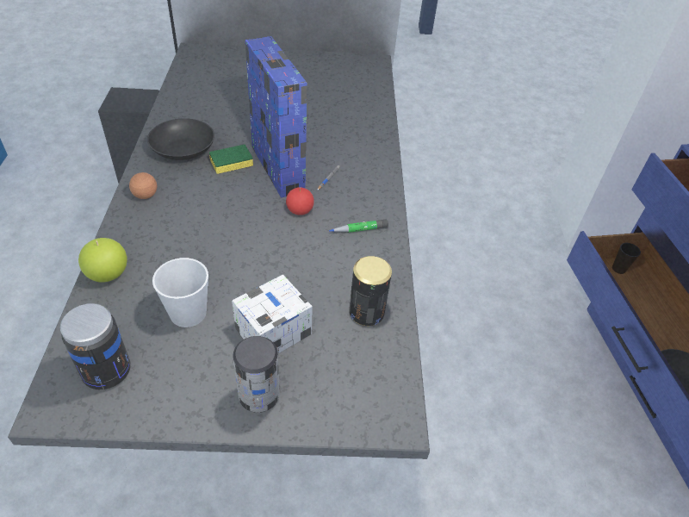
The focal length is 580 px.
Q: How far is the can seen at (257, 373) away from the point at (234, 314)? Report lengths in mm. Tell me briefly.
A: Approximately 185mm.
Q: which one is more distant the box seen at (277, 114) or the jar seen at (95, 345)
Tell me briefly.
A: The box is more distant.
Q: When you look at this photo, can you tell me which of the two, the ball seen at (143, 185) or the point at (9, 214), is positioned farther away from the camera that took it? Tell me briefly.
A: The point at (9, 214), by depth.
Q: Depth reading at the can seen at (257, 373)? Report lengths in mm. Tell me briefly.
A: It's roughly 838mm from the lens.
